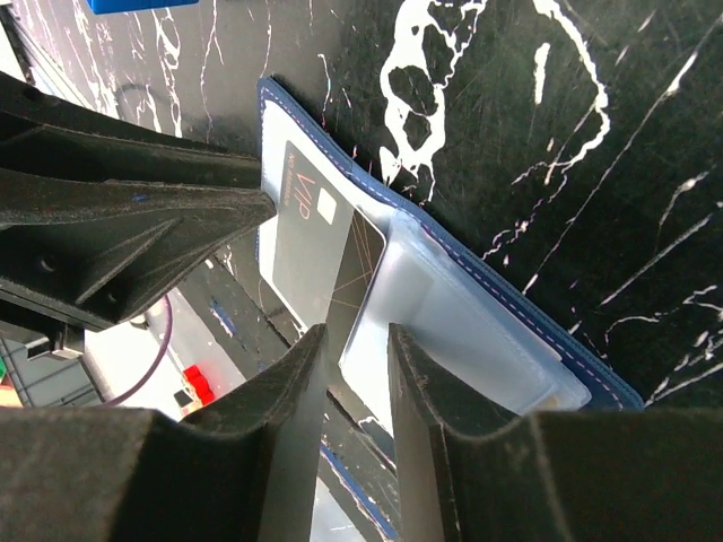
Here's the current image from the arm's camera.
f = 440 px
Input: how far from the black VIP card seen at (330, 248) are the gripper tips right now
Output: 1.3 inches
